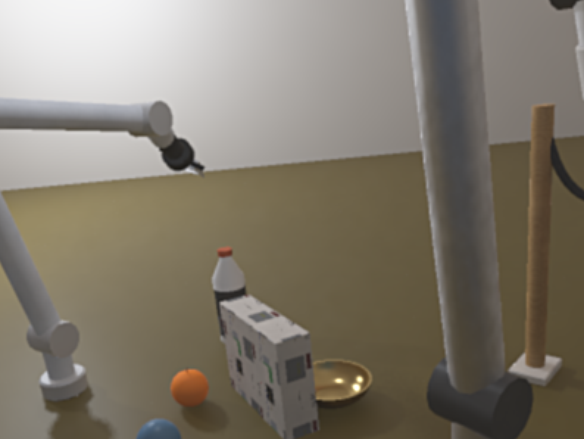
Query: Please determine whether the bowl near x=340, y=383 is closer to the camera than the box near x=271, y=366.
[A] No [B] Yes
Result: A
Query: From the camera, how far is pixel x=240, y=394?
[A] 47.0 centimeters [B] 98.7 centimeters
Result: B
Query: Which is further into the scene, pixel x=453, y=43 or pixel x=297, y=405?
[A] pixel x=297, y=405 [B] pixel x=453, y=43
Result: A
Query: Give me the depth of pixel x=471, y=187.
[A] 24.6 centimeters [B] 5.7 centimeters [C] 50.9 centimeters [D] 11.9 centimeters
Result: C
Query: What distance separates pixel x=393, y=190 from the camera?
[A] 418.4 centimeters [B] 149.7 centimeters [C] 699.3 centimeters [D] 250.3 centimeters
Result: D
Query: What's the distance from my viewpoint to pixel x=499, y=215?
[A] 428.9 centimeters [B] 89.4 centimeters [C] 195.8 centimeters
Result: C
